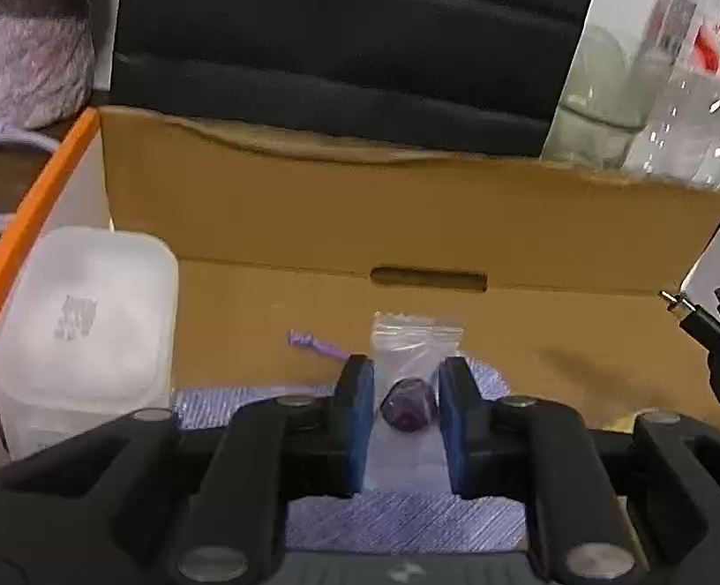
What distance separates the frosted white plastic box at 86,332 from the spot at pixel 88,315 in m?
0.005m.
What's farther from the viewpoint: the spot at pixel 571,270 or the spot at pixel 153,312?
The spot at pixel 571,270.
Let me know the depth of the spot at pixel 557,74. (in m)
0.342m.
What distance is the frosted white plastic box at 86,332 from the camera at in m?
0.143m.
Where along the depth axis is the spot at pixel 172,154, counting from the camera in m?
0.266m.
how far the spot at pixel 557,74 from the spot at pixel 571,270
(in m)
0.112m.
Depth of the spot at pixel 74,141 from the viewer in m?
0.224m.
